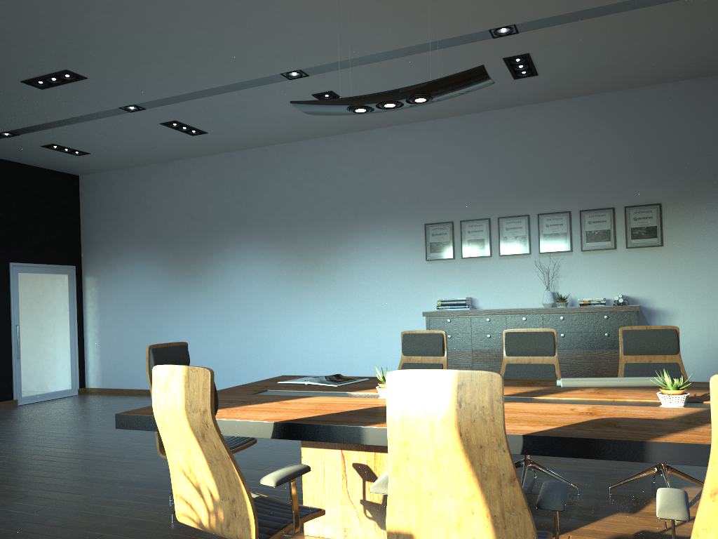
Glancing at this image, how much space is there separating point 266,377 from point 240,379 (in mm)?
459

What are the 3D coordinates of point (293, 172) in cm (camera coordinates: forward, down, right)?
(892, -180, -94)

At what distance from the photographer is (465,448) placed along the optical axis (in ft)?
6.66

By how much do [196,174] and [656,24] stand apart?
6.61 m

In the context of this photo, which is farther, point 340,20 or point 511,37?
point 511,37

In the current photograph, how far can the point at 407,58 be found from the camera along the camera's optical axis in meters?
6.03

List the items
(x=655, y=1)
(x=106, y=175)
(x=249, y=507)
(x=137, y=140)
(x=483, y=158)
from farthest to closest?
(x=106, y=175) > (x=137, y=140) > (x=483, y=158) > (x=655, y=1) > (x=249, y=507)

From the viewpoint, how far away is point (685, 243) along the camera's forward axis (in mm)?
6915

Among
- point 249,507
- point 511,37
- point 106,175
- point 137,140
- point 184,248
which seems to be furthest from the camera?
point 106,175

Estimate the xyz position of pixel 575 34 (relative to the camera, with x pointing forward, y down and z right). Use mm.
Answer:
(5613, -2379, 1955)

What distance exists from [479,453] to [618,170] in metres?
6.12

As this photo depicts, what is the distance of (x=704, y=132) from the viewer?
6837 mm

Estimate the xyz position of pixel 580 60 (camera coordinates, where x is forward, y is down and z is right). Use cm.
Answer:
(624, -238, 222)

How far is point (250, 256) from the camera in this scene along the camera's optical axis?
30.3 feet

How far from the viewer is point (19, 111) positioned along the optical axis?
7.19 meters

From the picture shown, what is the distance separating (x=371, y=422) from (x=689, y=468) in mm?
3196

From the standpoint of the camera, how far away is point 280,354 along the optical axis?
9024 mm

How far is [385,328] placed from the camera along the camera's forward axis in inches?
329

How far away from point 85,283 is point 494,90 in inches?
292

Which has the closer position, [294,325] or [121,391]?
[294,325]

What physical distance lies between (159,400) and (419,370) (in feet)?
3.92

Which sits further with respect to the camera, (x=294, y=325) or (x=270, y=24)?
(x=294, y=325)

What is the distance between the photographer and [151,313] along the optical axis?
32.8 feet
